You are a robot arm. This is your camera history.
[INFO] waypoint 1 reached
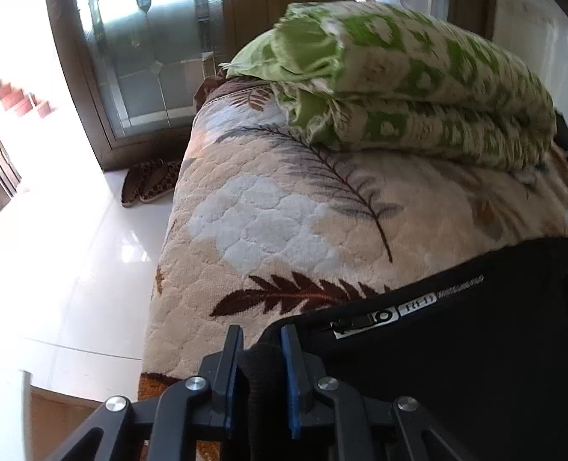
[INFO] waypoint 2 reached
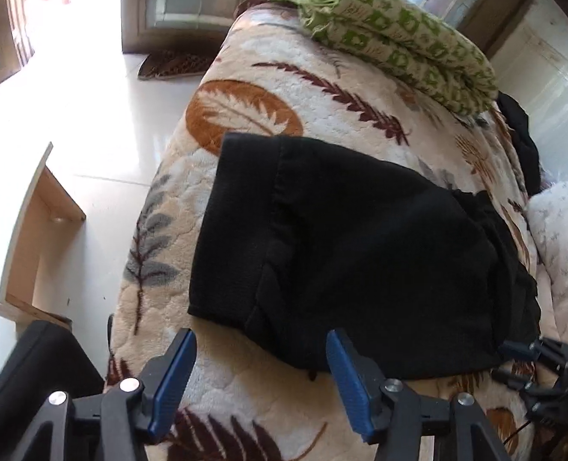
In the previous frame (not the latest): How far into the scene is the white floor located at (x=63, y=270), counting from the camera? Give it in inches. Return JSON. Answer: {"answer_in": 24.4}
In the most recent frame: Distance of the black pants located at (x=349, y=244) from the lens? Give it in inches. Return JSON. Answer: {"answer_in": 6.9}
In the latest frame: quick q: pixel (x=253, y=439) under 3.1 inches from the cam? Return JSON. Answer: {"answer": false}
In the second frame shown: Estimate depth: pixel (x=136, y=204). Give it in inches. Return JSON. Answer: {"answer_in": 23.4}
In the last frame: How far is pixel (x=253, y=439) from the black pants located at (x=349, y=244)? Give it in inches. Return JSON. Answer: {"answer_in": 5.6}
